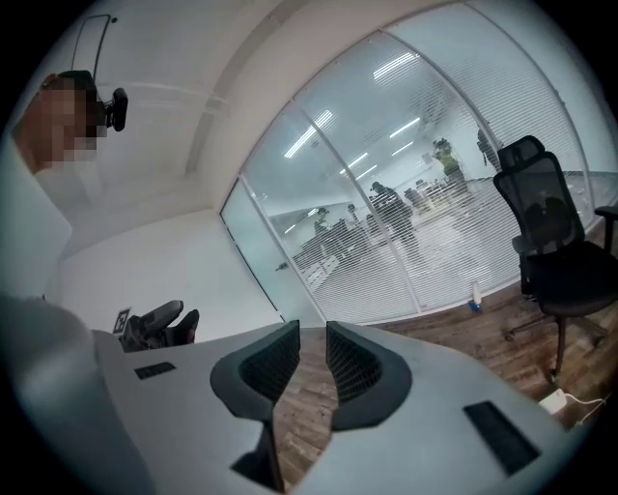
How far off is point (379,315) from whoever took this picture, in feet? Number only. 4.0
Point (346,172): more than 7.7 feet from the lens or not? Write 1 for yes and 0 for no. 0
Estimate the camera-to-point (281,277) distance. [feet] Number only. 5.6
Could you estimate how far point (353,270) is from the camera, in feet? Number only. 3.9
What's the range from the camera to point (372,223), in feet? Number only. 3.3
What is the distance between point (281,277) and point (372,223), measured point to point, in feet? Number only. 4.0
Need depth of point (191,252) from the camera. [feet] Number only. 5.4
